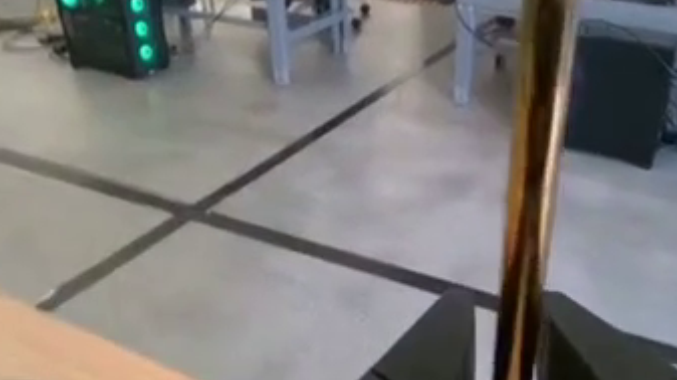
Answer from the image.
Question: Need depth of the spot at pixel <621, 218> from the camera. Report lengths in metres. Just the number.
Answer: 2.07

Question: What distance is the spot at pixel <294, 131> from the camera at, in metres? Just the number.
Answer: 2.81

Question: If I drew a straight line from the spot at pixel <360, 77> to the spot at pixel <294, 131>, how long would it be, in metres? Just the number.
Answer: 0.72

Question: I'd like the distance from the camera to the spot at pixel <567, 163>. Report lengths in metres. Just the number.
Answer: 2.45

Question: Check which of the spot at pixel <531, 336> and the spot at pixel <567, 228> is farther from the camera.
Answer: spot at pixel <567, 228>

